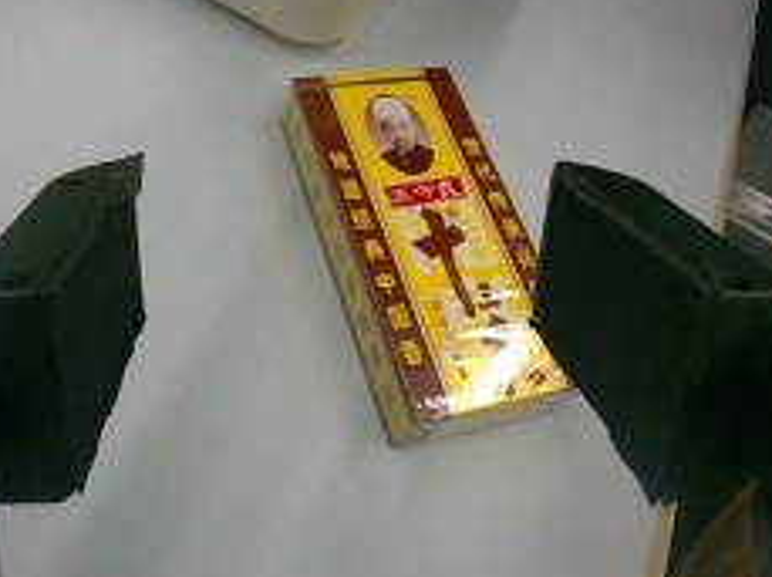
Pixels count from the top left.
Give the depth of the box at [429, 241] relative to the camera. In centimetres, please.
Answer:
22.1
check: width of the box at [429, 241] < 10cm?
Answer:
yes
